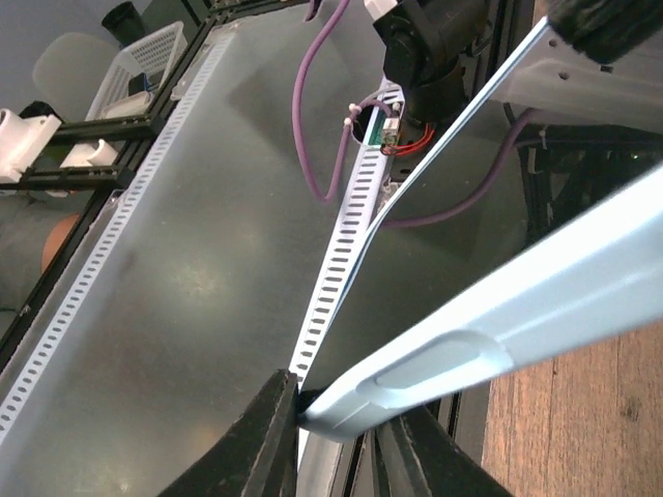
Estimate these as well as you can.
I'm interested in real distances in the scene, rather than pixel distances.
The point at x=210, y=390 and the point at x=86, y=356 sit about 8 in from each other.
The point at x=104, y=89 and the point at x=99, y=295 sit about 34 in from each other.
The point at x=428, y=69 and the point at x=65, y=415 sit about 21 in from each other.
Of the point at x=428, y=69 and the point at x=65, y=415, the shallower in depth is the point at x=428, y=69.
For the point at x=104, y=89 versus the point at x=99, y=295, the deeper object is the point at x=104, y=89.
